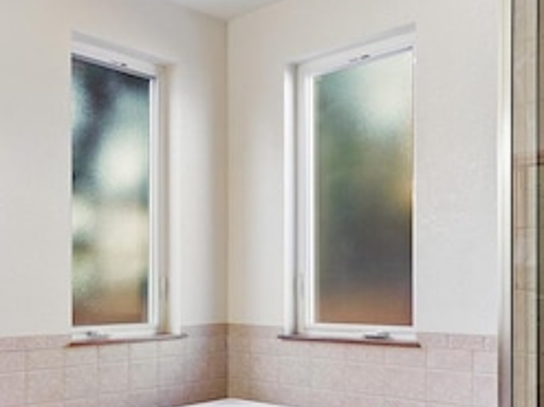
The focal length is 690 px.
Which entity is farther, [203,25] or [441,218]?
[203,25]

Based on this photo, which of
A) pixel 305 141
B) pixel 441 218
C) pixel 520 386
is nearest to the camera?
pixel 520 386

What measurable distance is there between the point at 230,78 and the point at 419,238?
4.65 feet

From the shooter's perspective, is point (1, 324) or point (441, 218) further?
point (441, 218)

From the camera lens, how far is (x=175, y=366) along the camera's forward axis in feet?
11.2

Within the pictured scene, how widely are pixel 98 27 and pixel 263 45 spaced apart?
3.05 feet

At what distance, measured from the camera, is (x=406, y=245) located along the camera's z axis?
3.35m

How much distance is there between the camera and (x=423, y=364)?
10.2ft

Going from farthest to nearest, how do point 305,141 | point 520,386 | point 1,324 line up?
point 305,141, point 1,324, point 520,386

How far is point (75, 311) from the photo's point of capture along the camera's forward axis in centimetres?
315

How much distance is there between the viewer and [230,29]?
399 cm

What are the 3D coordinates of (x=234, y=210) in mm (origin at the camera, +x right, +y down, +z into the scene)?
(-216, 44, 3844)

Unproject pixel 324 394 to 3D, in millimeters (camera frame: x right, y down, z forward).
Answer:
(249, 926, 3353)

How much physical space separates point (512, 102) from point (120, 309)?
6.53ft

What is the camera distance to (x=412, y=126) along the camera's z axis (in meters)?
3.34

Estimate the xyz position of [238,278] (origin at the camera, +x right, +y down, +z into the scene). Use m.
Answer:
(-0.19, 0.41, 3.77)

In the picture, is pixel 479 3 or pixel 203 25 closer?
pixel 479 3

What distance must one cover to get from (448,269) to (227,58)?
1689 millimetres

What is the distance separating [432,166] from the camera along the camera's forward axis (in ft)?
10.6

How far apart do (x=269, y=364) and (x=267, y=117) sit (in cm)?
128

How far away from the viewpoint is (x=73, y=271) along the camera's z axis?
314 cm

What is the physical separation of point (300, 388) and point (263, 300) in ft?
1.65

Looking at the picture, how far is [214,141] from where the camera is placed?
3853 mm
